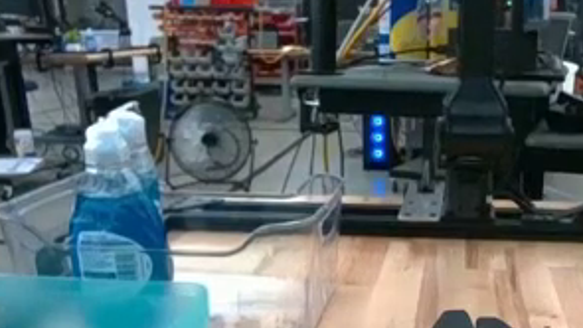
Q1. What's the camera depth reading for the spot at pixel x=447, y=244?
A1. 735 mm

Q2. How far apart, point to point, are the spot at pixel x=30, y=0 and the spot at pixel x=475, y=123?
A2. 4265 mm

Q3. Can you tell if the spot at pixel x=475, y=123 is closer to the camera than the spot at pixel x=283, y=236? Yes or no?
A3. no

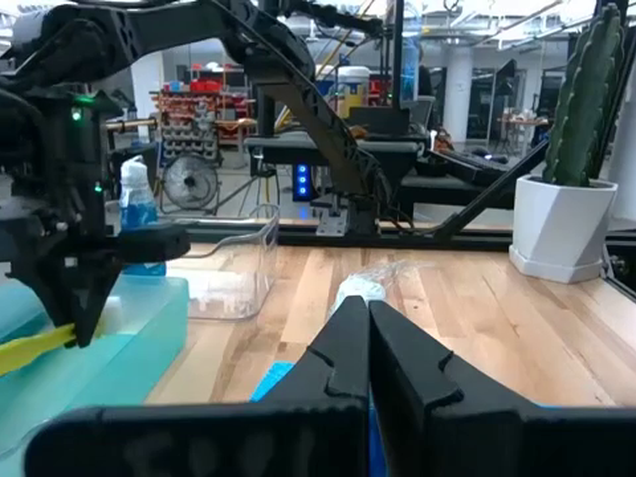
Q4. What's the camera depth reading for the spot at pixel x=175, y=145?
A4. 3971 mm

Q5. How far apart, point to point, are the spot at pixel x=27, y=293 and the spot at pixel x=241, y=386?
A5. 269 mm

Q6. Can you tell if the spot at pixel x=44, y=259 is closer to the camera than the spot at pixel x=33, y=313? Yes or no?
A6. yes

